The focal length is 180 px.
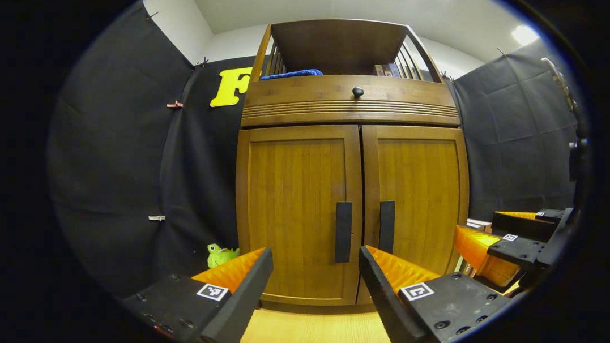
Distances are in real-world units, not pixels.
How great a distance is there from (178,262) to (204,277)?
108.7cm

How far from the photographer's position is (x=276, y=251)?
0.386m

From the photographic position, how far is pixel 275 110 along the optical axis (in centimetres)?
40.9

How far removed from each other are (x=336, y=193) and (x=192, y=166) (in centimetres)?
84.2

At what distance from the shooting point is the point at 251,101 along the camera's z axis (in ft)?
1.391

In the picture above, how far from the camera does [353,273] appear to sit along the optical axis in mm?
357

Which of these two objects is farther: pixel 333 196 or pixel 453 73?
pixel 453 73

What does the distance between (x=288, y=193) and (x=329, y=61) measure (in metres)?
0.789

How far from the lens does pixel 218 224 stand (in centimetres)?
86.1

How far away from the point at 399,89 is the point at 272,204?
447 mm

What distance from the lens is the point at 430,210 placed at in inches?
13.36

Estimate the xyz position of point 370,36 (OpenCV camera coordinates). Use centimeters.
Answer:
(27.5, -66.1, 53.3)

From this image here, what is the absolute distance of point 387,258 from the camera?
11.4 centimetres

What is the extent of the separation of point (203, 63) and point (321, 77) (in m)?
1.135

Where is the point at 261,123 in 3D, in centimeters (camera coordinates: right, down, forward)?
(-10.3, -12.9, 40.8)

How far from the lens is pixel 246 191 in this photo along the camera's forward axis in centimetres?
39.4

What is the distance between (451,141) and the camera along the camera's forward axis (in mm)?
338

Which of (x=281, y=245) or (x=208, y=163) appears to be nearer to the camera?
(x=281, y=245)

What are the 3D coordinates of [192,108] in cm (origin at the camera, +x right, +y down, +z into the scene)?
(-69.1, -42.2, 88.3)

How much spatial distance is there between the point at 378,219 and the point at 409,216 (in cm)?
7.6
